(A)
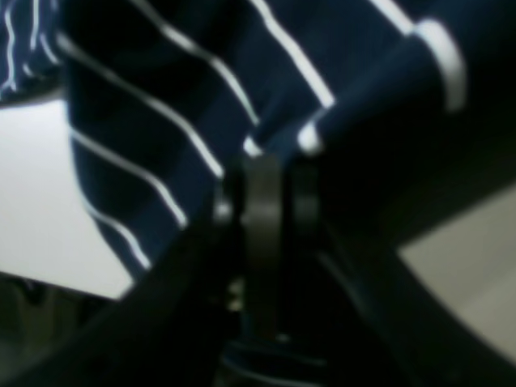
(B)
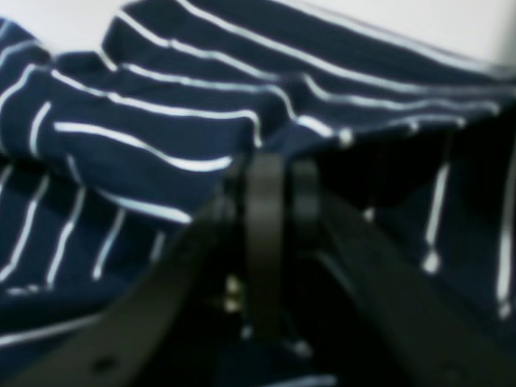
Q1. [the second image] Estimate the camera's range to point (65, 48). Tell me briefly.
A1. Along the camera's viewing axis, point (65, 48) is 11.0 inches out.

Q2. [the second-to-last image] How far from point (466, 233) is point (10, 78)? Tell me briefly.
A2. The Euclidean distance from point (10, 78) to point (466, 233) measures 11.6 inches.

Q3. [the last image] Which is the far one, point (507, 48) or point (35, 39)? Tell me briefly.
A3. Between point (507, 48) and point (35, 39), the object deeper in the scene is point (35, 39).

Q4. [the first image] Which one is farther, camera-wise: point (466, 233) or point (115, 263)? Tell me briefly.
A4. Of point (466, 233) and point (115, 263), the more remote from the camera is point (115, 263).

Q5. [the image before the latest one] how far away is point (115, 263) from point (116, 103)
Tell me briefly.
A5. Taking depth into account, point (116, 103) and point (115, 263) are 3.2 inches apart.

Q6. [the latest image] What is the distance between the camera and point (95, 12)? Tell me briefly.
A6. Point (95, 12) appears at a camera distance of 11.0 inches.

